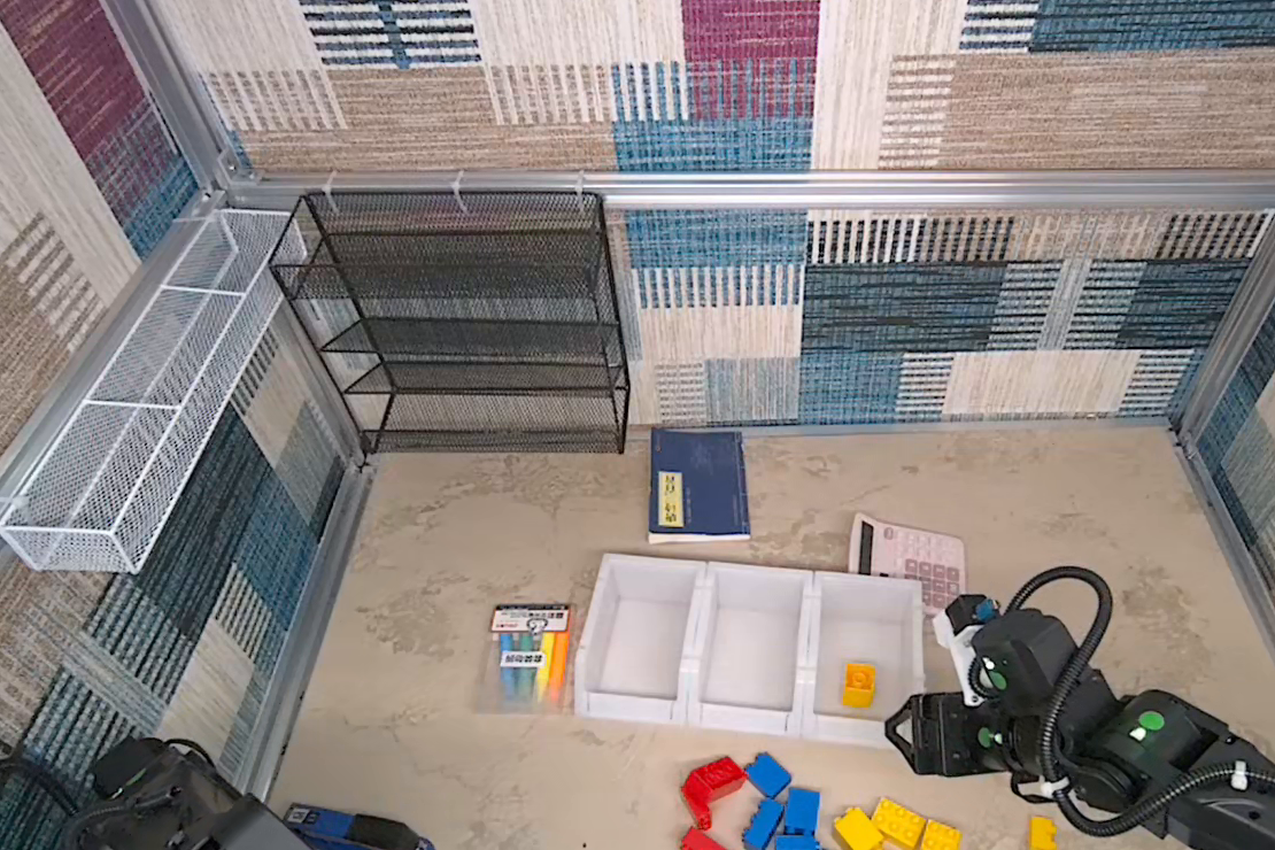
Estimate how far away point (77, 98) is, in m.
0.758
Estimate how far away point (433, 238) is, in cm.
102.6
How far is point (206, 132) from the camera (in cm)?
88.8
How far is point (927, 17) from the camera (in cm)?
83.8
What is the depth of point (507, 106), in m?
0.896
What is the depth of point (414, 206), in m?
0.941
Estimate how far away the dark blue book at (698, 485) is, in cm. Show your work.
Actual size ≈ 12.7 cm
Edges: (650, 485), (747, 485)
Size in pixels = 747 - 650 = 97 px
Focal length ≈ 870 px
Distance = focal length × actual size / size in pixels = 870 × 12.7 / 97 = 113.9 cm
